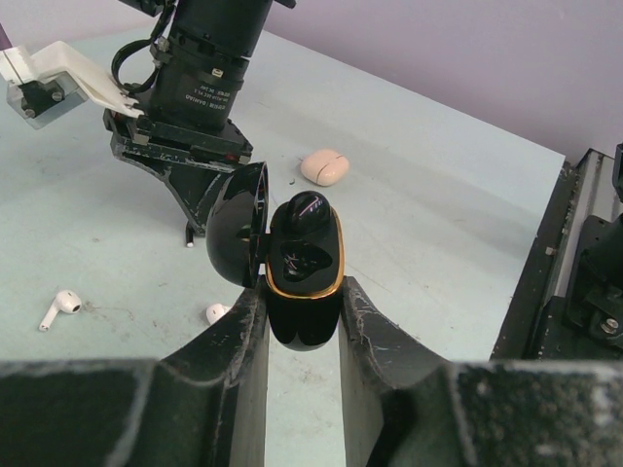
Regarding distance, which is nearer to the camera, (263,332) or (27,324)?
(263,332)

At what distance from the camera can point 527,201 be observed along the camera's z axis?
51.4 centimetres

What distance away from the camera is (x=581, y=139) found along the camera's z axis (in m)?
0.645

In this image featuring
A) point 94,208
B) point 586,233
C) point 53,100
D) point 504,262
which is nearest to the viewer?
point 53,100

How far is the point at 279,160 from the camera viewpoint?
0.491m

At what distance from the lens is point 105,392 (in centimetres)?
3.3

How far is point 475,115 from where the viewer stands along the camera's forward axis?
2.340 feet

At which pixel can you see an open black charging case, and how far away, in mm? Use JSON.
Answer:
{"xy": [302, 263], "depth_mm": 120}

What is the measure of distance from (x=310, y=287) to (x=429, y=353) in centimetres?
4.0

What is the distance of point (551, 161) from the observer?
60.8 cm

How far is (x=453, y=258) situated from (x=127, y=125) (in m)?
0.313

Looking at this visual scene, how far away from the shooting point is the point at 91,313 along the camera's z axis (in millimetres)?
305

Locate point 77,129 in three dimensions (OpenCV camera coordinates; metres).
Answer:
(-0.263, -0.117, 0.471)

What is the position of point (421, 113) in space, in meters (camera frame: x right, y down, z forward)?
(0.172, -0.188, 0.652)

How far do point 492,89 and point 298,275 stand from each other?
0.682 m

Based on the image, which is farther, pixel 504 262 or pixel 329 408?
pixel 504 262

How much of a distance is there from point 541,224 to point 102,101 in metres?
0.470

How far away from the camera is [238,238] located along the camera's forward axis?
0.111m
